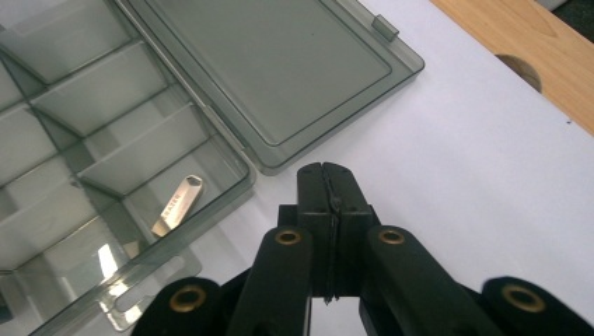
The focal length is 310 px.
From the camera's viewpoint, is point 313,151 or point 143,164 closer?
point 143,164

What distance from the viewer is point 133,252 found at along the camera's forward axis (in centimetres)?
13.5

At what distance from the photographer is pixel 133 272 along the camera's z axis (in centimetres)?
12.9

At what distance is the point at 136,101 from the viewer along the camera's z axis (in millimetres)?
193

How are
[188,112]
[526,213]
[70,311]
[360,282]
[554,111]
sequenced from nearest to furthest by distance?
[360,282], [70,311], [188,112], [526,213], [554,111]

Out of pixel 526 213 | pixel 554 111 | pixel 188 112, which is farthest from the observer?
pixel 554 111

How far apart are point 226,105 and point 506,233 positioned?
18.9 centimetres

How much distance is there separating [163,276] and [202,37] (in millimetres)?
165

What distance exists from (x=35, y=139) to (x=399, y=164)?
209 millimetres

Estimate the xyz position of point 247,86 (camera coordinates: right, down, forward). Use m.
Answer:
(-0.033, -0.055, 0.205)

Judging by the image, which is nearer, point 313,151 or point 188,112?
point 188,112

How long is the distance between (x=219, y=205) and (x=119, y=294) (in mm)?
55

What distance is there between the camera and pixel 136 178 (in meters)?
0.171

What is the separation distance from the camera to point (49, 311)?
6.12 inches

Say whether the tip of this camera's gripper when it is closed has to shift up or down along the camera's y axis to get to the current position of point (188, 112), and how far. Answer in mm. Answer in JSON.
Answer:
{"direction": "up", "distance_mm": 35}

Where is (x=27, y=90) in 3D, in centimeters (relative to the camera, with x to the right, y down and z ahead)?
(-14.1, -4.1, 15.9)

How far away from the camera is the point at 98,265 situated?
0.536 feet

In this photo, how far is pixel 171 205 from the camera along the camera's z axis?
170 mm

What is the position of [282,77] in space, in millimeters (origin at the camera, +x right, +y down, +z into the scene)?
(-10, -62, 209)

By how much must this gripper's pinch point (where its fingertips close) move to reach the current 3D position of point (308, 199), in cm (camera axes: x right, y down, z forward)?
(-0.5, 0.2, -2.9)

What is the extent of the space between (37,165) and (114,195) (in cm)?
5.8

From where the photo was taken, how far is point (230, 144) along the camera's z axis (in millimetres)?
145

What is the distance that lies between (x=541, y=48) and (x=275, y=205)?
257mm

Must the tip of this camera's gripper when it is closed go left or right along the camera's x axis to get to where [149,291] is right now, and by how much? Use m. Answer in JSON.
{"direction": "left", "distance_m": 0.073}

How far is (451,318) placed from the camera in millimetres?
48

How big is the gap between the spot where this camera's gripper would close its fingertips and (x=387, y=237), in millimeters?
44

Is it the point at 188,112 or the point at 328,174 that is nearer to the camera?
the point at 328,174
